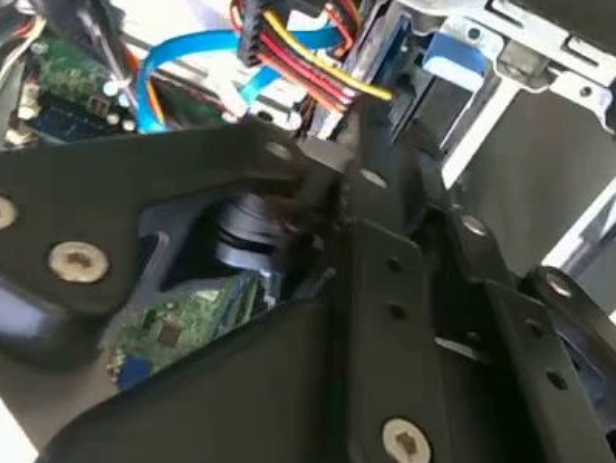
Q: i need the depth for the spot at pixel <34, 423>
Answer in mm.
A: 68 millimetres
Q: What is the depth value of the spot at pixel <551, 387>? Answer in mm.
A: 86 millimetres
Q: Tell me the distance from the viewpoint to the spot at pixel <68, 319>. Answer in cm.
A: 7.0 centimetres
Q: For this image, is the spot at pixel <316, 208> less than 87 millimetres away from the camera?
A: No
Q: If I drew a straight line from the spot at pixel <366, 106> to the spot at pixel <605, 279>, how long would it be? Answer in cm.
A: 9.1 centimetres
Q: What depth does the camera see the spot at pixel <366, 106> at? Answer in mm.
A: 157 millimetres
